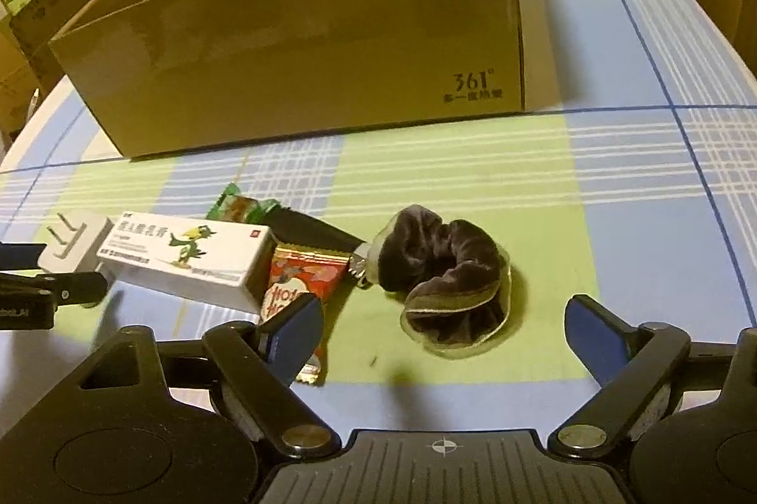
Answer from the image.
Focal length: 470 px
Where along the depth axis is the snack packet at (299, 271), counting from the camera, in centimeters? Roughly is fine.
22 cm
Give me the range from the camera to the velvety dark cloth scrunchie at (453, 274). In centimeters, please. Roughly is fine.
19 cm
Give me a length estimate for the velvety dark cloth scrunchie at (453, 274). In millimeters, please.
67 mm
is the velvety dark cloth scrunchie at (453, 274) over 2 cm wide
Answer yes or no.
yes
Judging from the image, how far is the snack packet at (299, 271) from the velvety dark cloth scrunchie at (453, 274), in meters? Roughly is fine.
0.08 m
